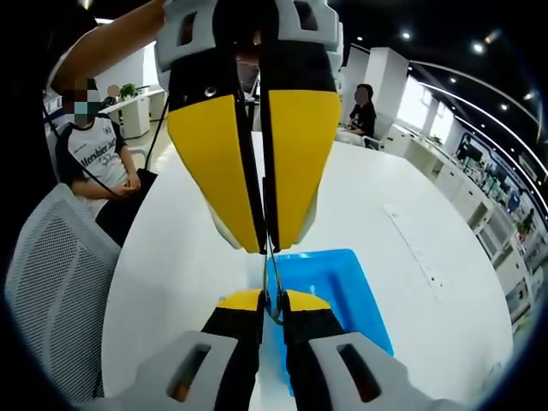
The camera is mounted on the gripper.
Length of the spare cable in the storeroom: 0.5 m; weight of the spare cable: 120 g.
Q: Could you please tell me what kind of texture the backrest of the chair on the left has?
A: A fine mesh
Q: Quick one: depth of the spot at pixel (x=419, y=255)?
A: The depth is 30.8 cm.
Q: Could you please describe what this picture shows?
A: A wide-angle view of an office shows two grippers with yellow fingers meeting over a blue tray on a white table, with people seated nearby.
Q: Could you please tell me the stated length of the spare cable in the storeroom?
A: 0.5 m
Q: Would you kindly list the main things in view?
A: There are two grippers, a tray, a table, a chair, two people, and some office furniture in view.
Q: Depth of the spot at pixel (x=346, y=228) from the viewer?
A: Estimated at 34.3 cm.
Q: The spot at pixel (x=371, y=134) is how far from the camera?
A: Somewhere near 186.8 cm.
